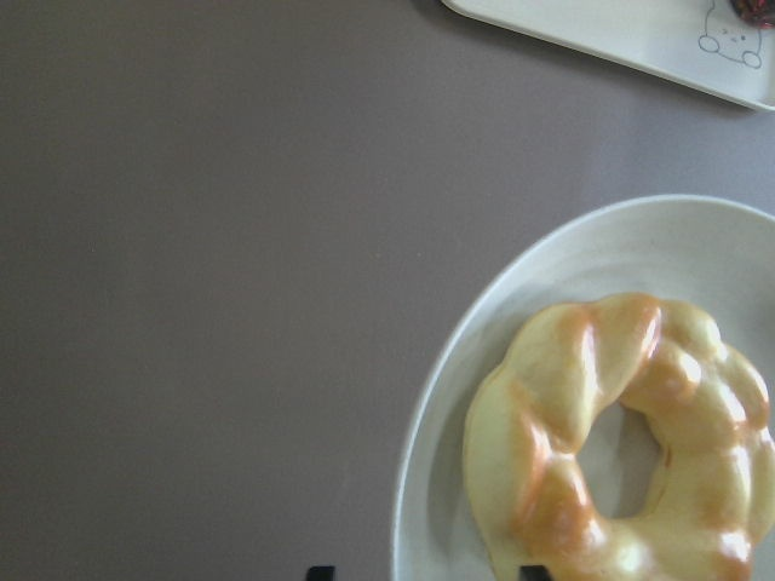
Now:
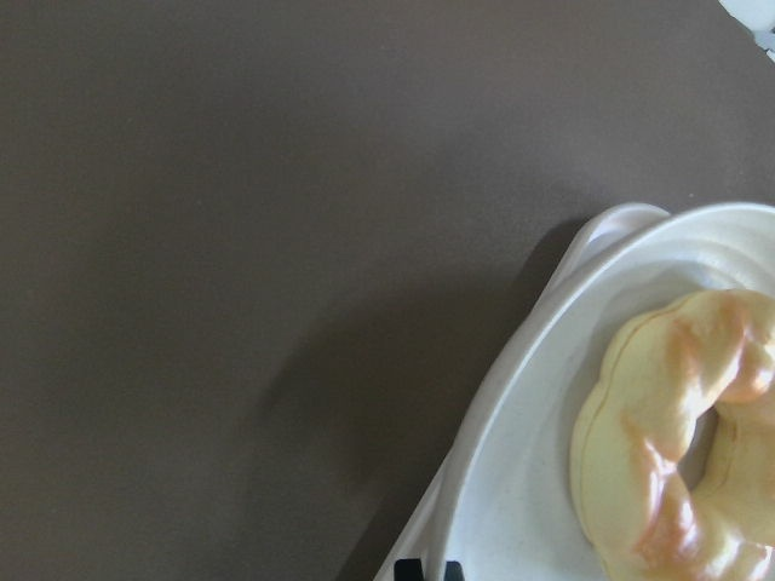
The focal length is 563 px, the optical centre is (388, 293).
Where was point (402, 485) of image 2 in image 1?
out of view
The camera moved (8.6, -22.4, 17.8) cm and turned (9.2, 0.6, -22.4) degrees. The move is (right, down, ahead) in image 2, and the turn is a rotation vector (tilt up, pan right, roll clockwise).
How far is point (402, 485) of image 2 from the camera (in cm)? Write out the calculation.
Match in image 1: out of view, so can't triangulate
Depth by eye ≈ 20.2 cm
